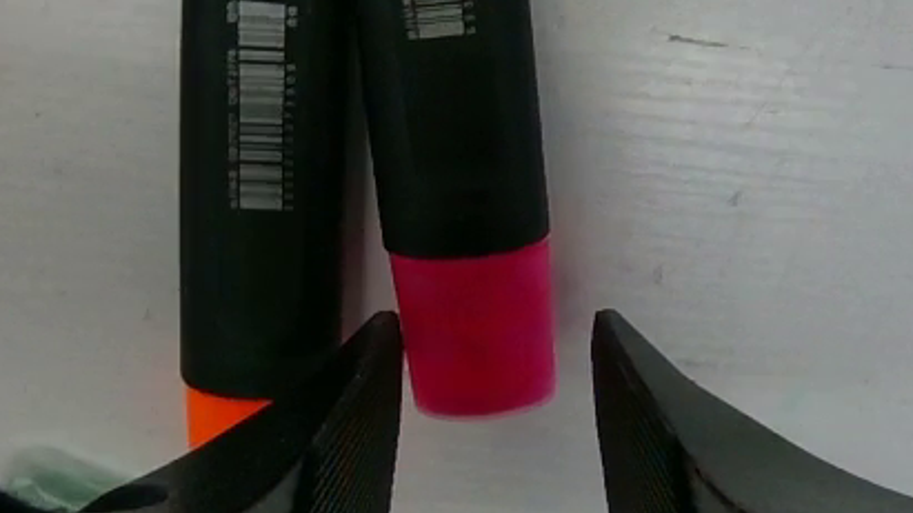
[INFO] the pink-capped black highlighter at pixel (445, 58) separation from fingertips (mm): 46
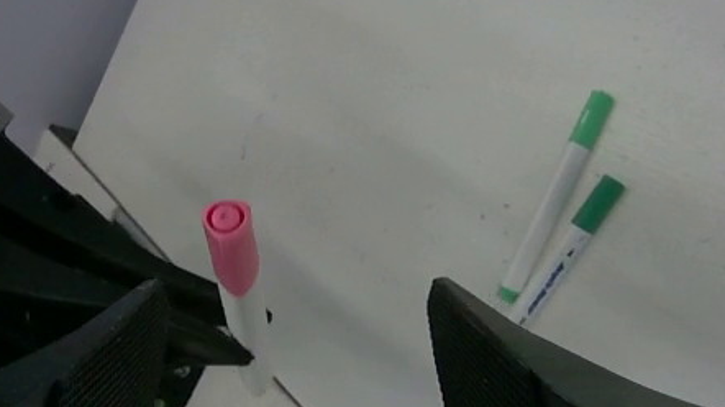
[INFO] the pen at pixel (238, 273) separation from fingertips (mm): 26
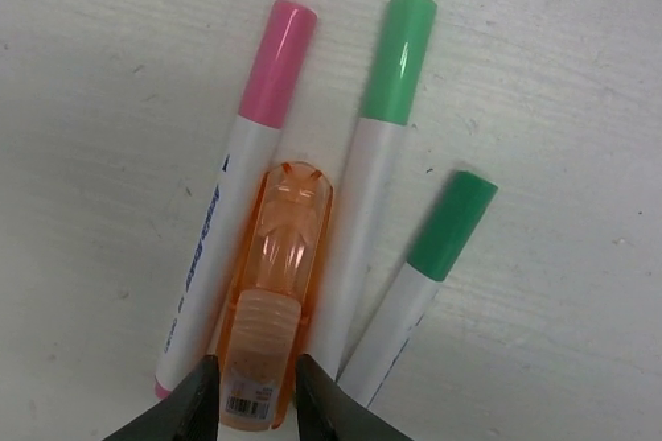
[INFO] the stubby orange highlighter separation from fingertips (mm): 30
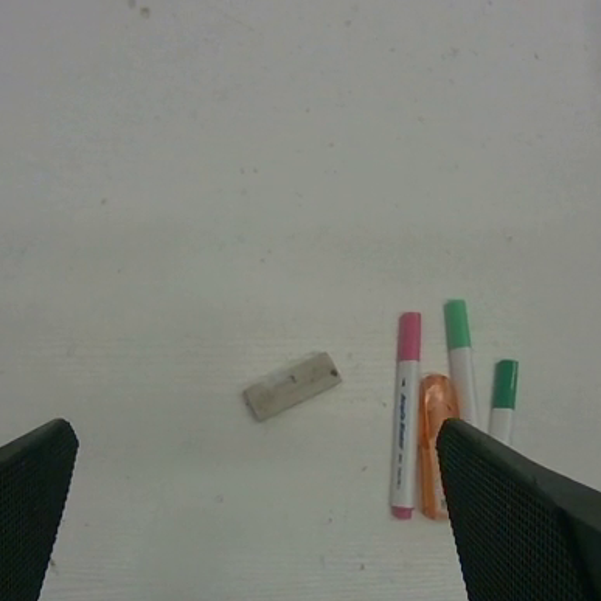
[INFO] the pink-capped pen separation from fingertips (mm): 225
